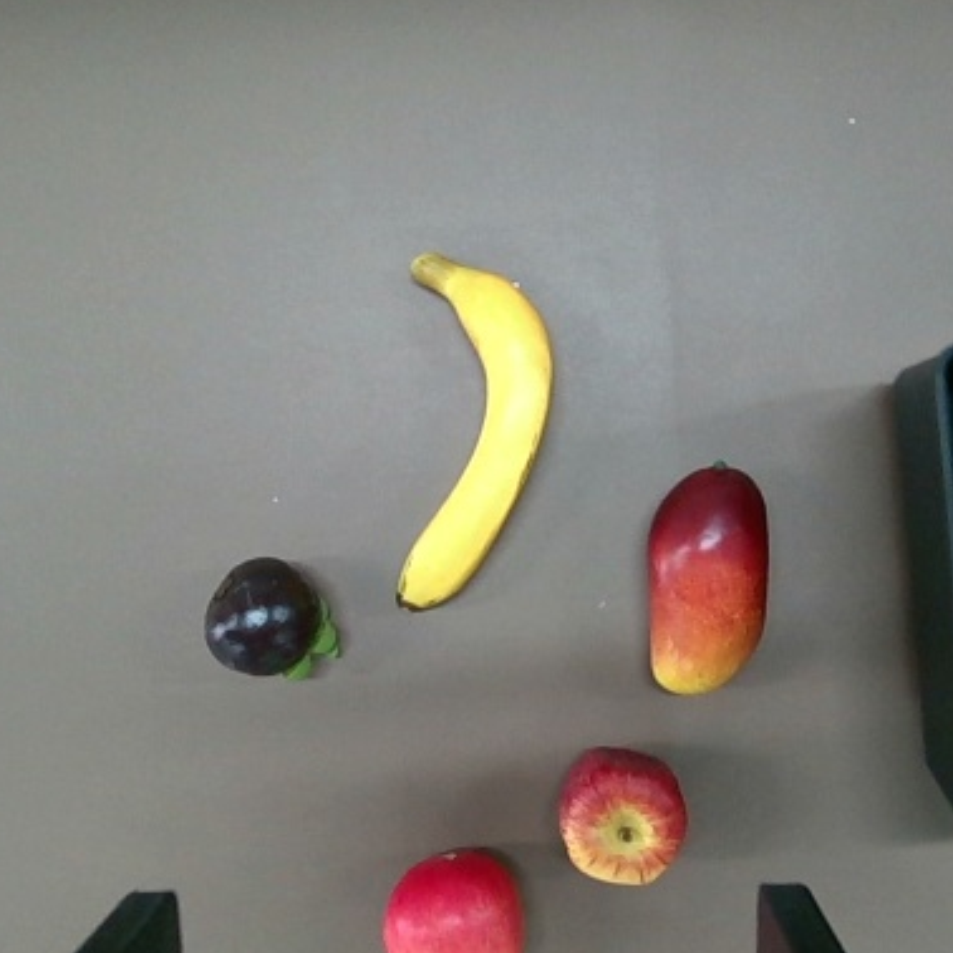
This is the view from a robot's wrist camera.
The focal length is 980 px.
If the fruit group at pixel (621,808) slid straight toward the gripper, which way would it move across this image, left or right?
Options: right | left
left
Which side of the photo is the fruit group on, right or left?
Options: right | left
right
